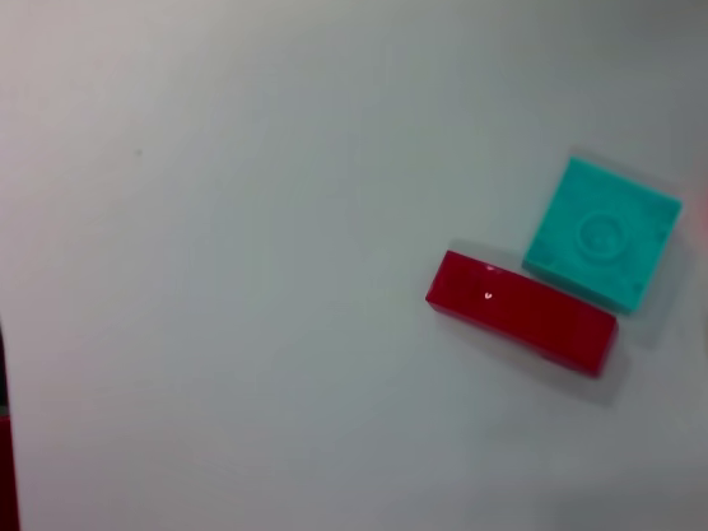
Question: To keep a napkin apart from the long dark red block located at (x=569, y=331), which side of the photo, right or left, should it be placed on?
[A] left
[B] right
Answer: [A] left

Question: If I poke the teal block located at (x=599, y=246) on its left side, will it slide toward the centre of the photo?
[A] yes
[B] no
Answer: [B] no

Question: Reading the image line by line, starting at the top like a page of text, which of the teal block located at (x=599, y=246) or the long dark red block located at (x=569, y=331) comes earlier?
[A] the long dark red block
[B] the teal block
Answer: [B] the teal block

